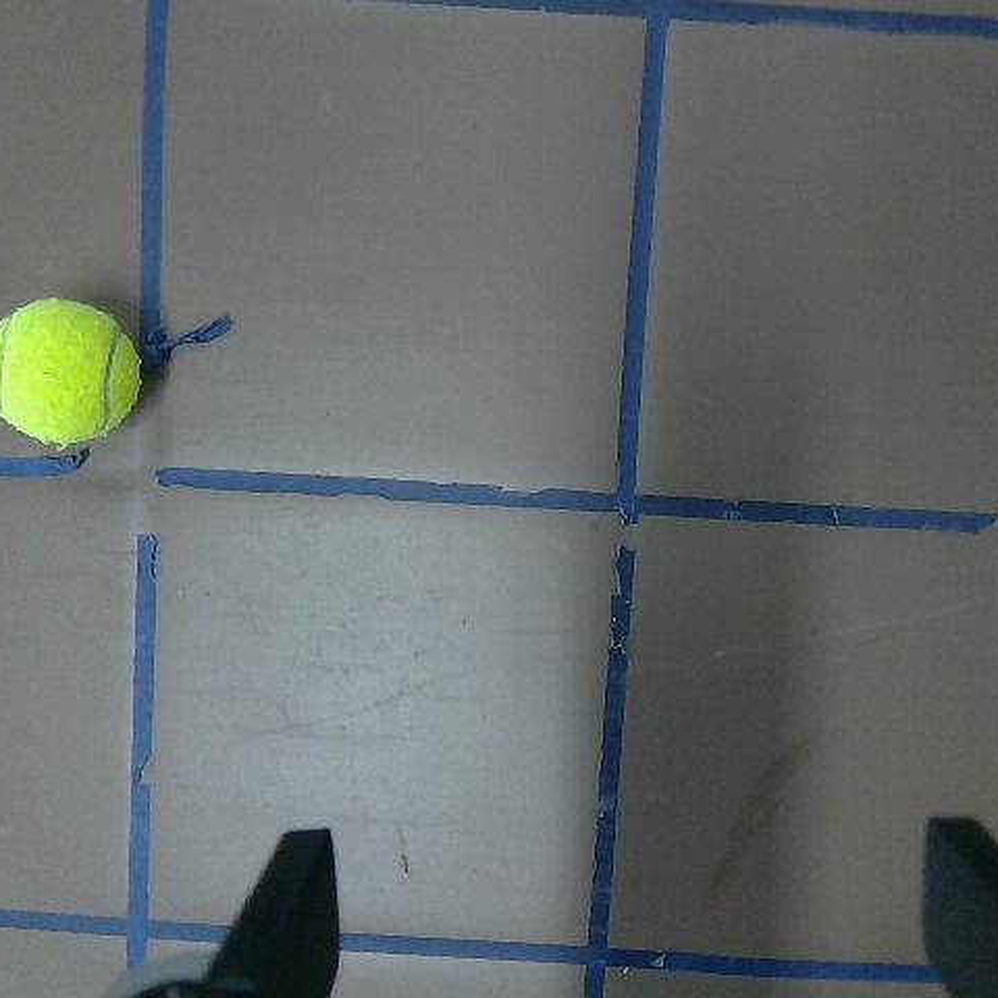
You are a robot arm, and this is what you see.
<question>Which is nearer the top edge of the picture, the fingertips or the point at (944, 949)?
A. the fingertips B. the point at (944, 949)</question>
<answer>A</answer>
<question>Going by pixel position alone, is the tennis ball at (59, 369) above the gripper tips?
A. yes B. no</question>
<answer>A</answer>
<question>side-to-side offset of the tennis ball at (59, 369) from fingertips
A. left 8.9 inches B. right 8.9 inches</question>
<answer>A</answer>
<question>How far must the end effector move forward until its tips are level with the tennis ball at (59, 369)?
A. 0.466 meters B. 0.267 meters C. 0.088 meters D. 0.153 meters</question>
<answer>B</answer>
